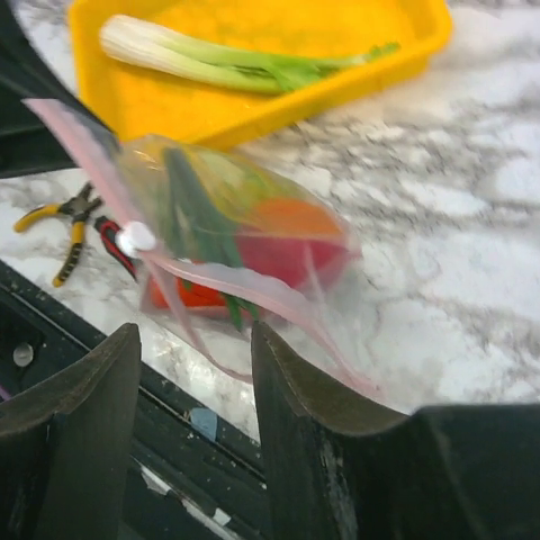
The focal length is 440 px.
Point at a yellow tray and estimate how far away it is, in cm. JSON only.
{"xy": [140, 101], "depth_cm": 54.7}
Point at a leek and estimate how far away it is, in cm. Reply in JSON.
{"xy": [131, 39], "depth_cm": 51.3}
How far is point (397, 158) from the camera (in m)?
0.428
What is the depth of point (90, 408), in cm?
8.7
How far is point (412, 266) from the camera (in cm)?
40.9
